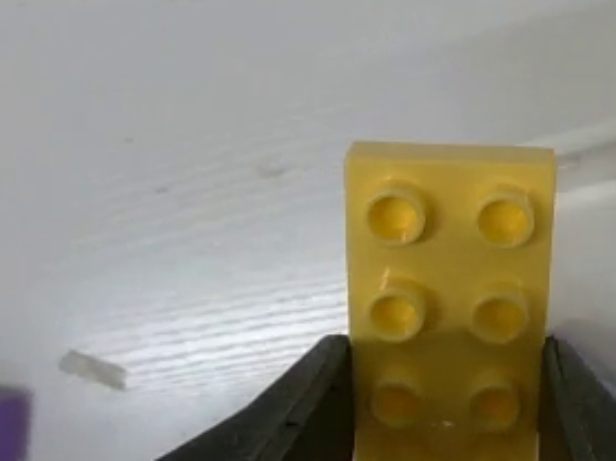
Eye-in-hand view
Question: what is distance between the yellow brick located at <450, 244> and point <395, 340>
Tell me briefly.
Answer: Best guess: 1.8cm.

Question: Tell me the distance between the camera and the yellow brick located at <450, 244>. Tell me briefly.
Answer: The depth is 13.5cm.

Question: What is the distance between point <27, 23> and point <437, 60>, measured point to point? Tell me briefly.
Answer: It comes to 17.9cm.

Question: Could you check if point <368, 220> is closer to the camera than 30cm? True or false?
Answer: True.

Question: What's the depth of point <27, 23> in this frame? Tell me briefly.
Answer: Point <27, 23> sits about 40.4cm away.

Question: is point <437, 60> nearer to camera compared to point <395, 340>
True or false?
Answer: False.

